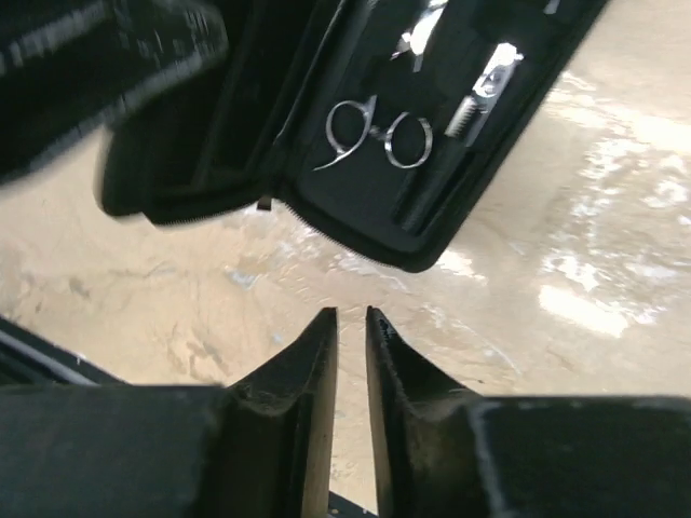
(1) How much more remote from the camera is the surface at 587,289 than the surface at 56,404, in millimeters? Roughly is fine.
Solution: The difference in camera distance, the surface at 587,289 minus the surface at 56,404, is 189 millimeters.
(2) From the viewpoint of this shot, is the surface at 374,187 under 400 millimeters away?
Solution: yes
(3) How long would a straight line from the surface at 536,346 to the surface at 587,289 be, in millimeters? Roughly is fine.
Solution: In the real scene, the surface at 536,346 and the surface at 587,289 are separated by 43 millimeters, point to point.
